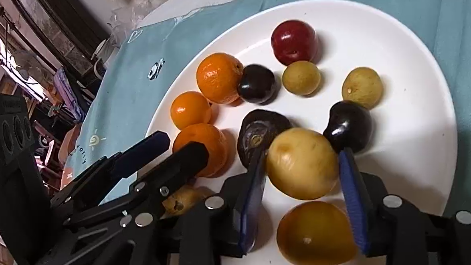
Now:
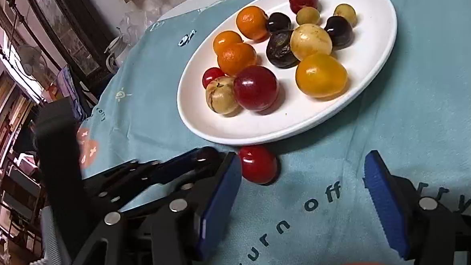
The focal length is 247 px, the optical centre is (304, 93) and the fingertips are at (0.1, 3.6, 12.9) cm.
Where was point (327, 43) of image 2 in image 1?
[328, 176]
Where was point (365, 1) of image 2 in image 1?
[393, 53]
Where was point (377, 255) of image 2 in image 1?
out of view
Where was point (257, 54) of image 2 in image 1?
[227, 133]
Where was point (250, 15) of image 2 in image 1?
[214, 73]
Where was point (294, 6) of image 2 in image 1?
[279, 55]
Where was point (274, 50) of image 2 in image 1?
[248, 151]
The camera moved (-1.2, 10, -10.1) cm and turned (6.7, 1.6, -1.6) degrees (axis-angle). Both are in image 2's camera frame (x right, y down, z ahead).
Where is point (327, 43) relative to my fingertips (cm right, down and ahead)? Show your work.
In image 1: (328, 176)
Lens distortion: small
With the camera's turn undone = (328, 176) rotated by (-6.7, -1.6, 1.6) degrees = (319, 210)
Parallax in y = 210 - 43 = 167 px
Pixels from centre = 210 - 93 = 117 px
Depth = (focal length × move down - pixels from centre × move ahead) / parallax = (247 × 10 - 117 × (-10.1)) / 167 = (2470 - (-1181.7)) / 167 = 3651.7 / 167 = 21.9 cm
Right of the camera = (x - centre x) × depth / focal length = (327 - 304) × 21.9 / 247 = 2.0 cm
Down from the camera = (y - centre y) × depth / focal length = (43 - 93) × 21.9 / 247 = -4.4 cm
Offset = (right, down, depth) - fingertips = (2.0, -4.4, 21.9) - (0.1, 3.6, 12.9) = (1.9, -8.0, 9.0) cm
If I closed now, would that point be between the fingertips? no
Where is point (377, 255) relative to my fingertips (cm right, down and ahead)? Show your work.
In image 1: out of view, so can't triangulate
Depth by eye ≈ 11.9 cm
Right of the camera ≈ 4.3 cm
Down from the camera ≈ 9.7 cm
Offset = (right, down, depth) - fingertips = (4.3, 9.7, 11.9) - (0.1, 3.6, 12.9) = (4.2, 6.1, -1.0) cm
If I closed now, would that point be between the fingertips? no
